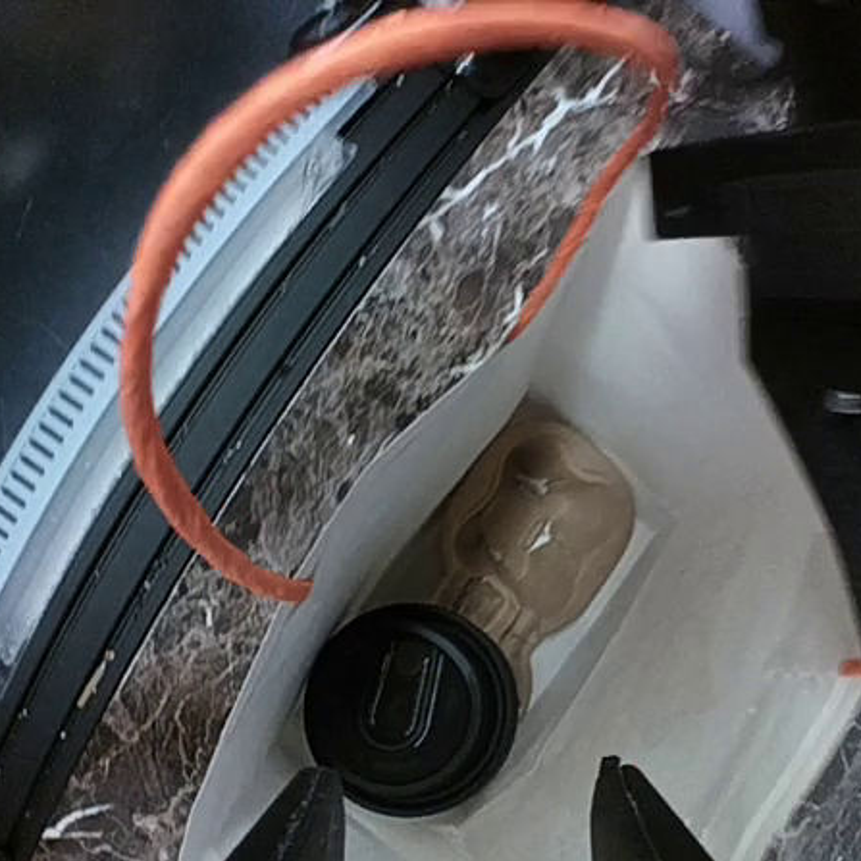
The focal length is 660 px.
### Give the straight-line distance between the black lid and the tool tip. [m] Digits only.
0.159

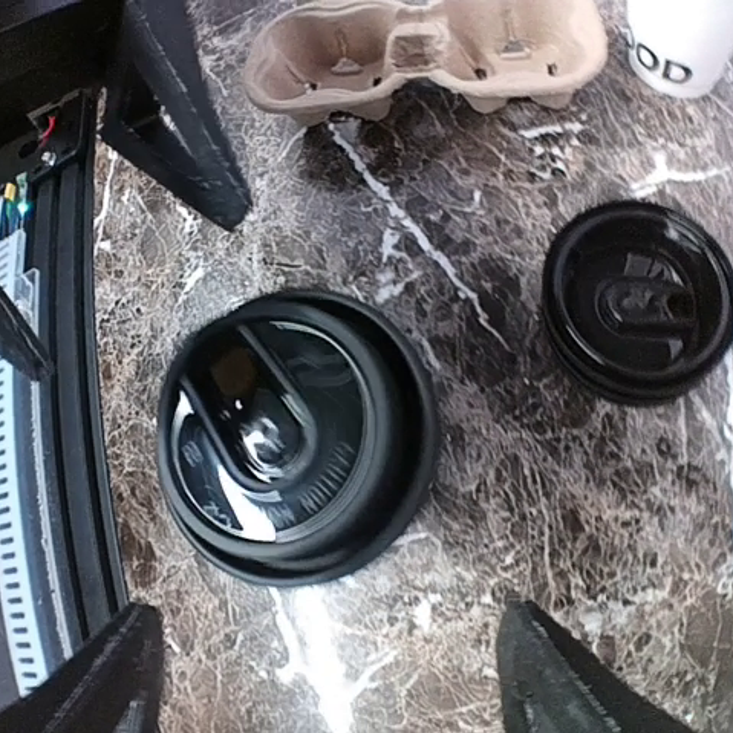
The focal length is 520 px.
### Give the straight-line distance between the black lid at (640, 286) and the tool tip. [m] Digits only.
0.198

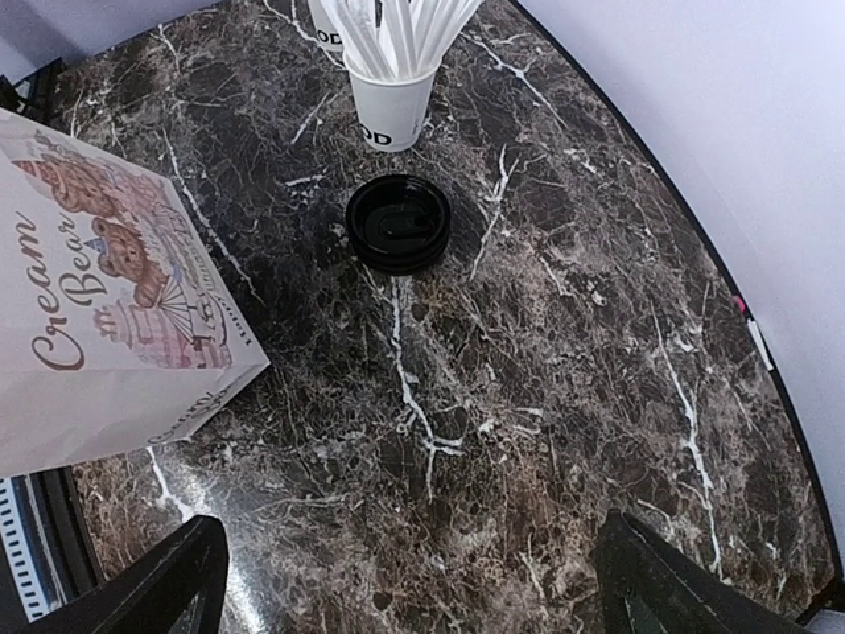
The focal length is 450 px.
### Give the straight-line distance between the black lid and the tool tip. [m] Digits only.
0.333

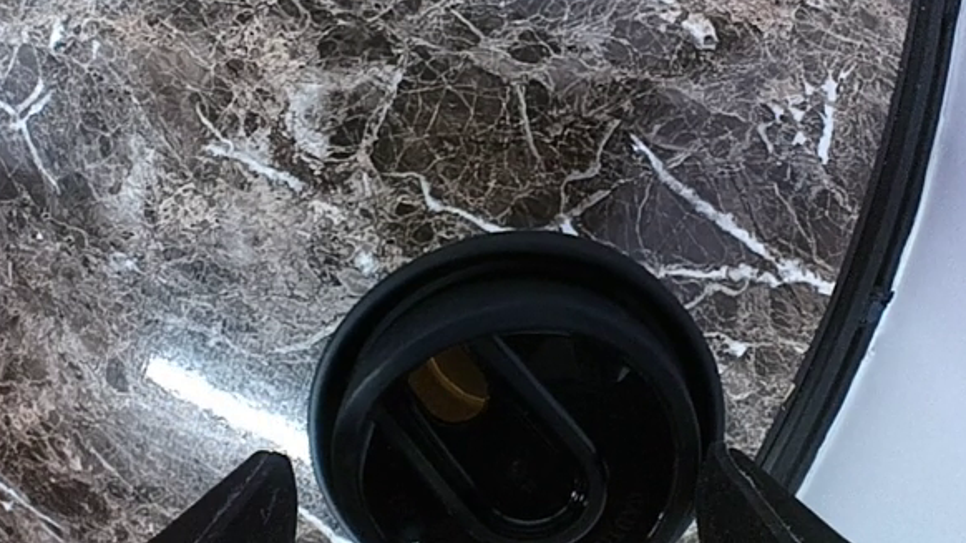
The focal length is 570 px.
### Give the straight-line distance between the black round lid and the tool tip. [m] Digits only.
0.017

